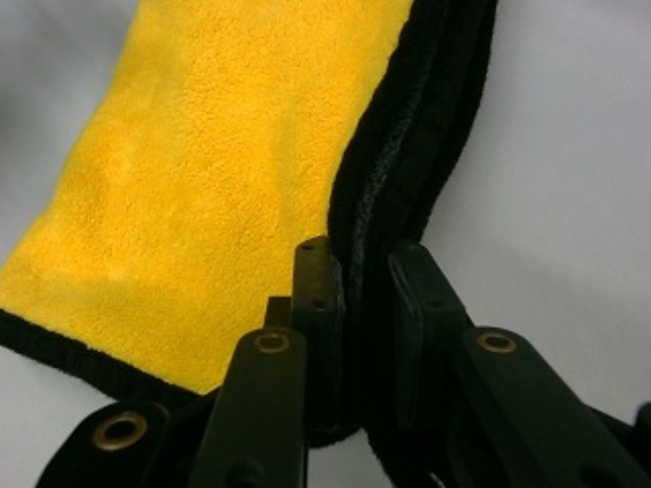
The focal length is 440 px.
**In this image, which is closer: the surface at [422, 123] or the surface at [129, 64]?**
surface at [422, 123]

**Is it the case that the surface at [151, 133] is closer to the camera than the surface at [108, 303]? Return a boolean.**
False

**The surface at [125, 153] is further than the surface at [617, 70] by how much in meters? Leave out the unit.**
0.028

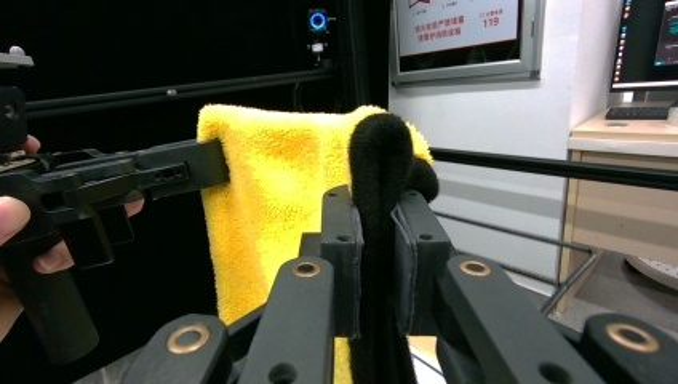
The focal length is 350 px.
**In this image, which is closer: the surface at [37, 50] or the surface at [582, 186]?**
surface at [37, 50]

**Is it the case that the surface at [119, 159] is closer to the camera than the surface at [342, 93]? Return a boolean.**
True

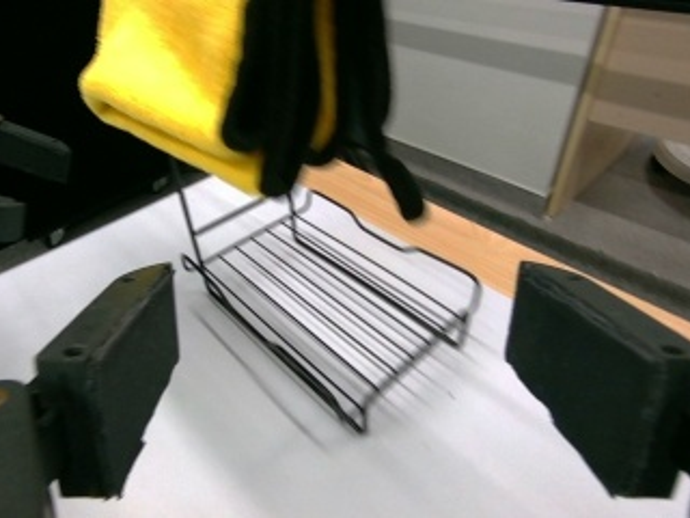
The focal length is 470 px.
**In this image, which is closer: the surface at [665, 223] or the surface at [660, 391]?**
surface at [660, 391]

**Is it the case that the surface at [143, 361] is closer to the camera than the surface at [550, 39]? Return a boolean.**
True

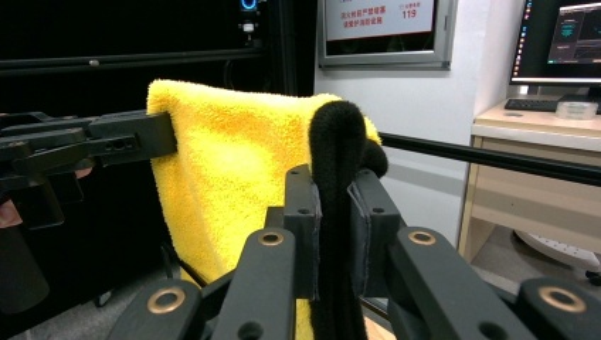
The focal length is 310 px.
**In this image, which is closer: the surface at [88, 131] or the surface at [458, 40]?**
surface at [88, 131]

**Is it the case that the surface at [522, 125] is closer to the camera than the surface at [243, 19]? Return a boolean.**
True

